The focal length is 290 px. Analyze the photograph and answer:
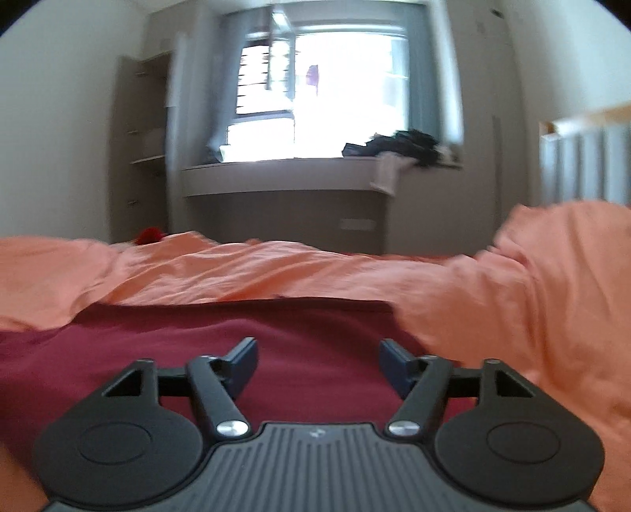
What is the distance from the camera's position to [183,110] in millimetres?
1645

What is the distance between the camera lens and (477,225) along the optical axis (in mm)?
1683

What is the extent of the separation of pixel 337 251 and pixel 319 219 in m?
0.29

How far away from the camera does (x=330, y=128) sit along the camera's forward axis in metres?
2.40

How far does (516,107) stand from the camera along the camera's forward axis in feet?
4.75

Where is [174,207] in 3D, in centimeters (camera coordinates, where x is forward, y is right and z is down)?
(171.2, -94.6, -44.2)

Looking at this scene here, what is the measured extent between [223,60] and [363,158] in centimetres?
161.3

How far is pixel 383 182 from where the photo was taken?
1603 millimetres

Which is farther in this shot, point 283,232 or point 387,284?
point 283,232

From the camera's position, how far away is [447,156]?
1657 mm

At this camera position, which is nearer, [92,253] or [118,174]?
[92,253]

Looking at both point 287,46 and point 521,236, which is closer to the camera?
point 521,236

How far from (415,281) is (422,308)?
0.240 ft

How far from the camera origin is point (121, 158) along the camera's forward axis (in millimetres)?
1708

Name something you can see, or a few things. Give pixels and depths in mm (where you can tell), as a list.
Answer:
- orange bedsheet [244, 272]: 519 mm
- maroon garment [307, 343]

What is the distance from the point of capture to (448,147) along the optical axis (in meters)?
1.80

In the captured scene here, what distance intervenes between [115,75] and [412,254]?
2542mm

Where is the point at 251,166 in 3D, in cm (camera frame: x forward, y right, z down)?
(174.3, -43.8, -69.4)
